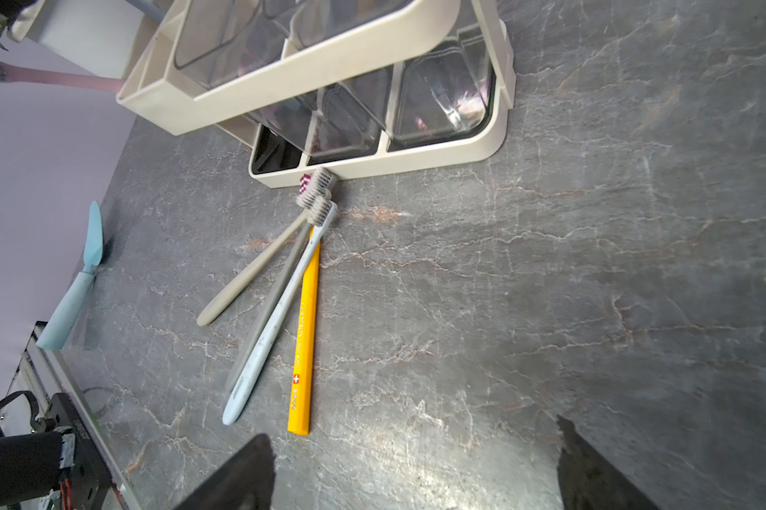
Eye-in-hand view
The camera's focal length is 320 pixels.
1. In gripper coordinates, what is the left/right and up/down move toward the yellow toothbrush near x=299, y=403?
7.8 centimetres to the left; 8.0 centimetres down.
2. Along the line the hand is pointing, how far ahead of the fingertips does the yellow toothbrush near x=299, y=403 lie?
Approximately 9.2 centimetres.
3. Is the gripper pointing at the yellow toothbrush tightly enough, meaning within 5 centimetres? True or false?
False
